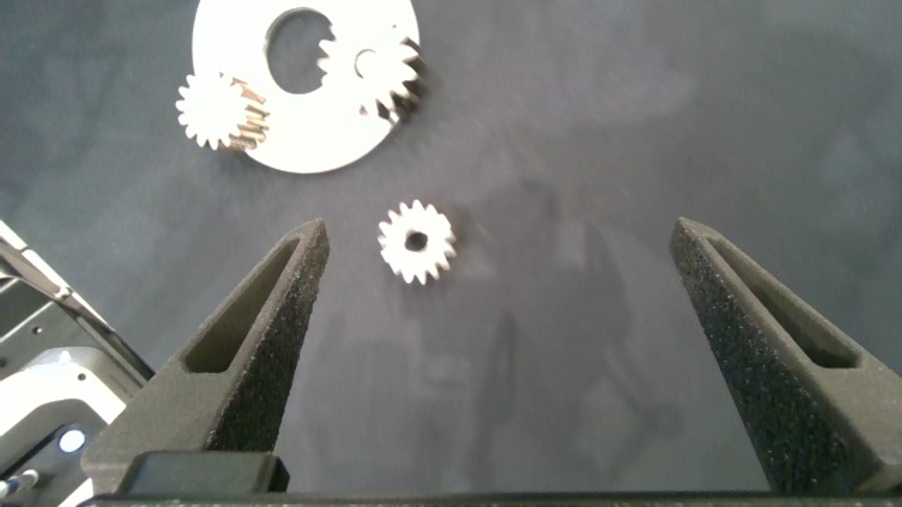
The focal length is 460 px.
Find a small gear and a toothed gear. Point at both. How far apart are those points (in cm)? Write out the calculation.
Small gear: at (417, 237), depth ~ 26.1 cm
Toothed gear: at (371, 61), depth ~ 23.8 cm
Gap across the image ~ 9.4 cm
Depth gap = 26.1 - 23.8 = 2.3 cm
Straight-line distance = sqrt(gap across the image**2 + depth gap**2) = sqrt(9.4**2 + 2.3**2) = 9.7 cm
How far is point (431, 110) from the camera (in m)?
0.267
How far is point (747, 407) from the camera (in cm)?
9.1
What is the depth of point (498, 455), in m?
0.287
